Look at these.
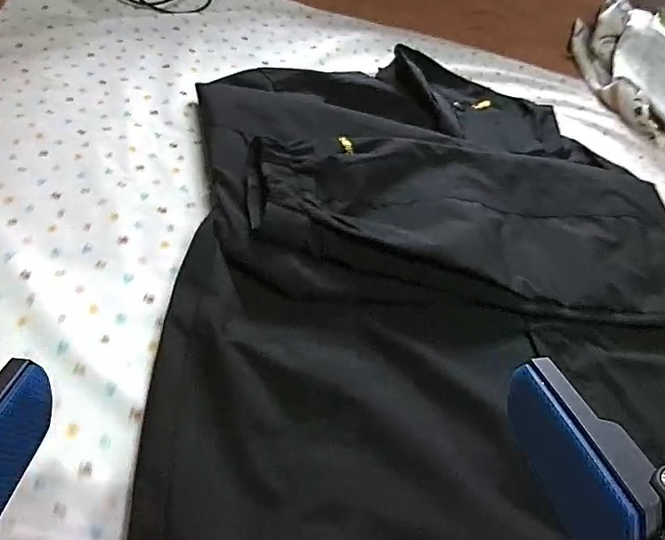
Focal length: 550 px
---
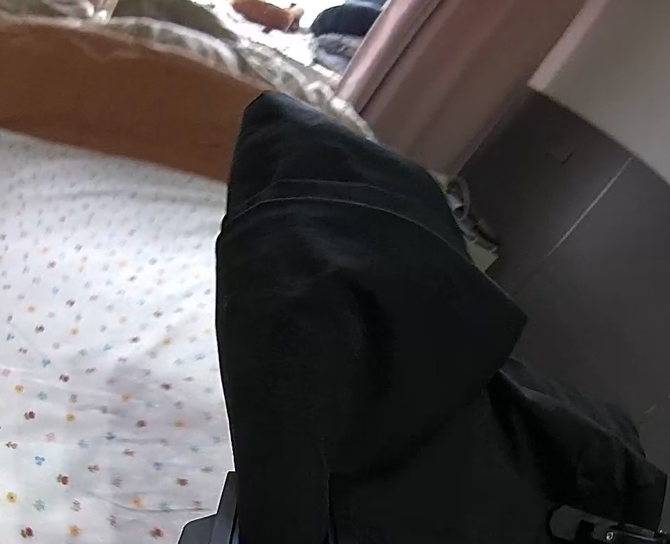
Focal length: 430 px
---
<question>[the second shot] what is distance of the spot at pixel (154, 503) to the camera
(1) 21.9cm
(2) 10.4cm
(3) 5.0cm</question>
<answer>(1)</answer>
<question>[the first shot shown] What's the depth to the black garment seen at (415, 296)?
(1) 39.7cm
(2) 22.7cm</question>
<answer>(1)</answer>
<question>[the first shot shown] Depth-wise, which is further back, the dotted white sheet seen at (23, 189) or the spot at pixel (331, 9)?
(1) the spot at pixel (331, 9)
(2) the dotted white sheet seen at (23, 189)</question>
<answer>(1)</answer>
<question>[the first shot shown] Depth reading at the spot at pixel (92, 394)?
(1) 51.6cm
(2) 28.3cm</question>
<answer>(2)</answer>
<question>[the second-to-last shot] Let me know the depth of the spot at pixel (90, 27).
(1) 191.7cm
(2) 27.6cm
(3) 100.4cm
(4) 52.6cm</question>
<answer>(4)</answer>
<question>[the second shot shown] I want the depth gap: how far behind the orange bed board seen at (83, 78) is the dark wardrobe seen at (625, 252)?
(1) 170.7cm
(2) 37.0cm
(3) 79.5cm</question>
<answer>(3)</answer>
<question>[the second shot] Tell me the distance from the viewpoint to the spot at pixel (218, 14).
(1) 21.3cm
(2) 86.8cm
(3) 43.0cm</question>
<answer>(2)</answer>
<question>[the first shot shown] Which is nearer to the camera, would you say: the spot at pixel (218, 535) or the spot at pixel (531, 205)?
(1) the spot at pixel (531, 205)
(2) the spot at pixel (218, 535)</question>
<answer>(2)</answer>
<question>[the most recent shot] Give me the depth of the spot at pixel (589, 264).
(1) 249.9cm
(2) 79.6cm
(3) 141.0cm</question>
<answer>(3)</answer>
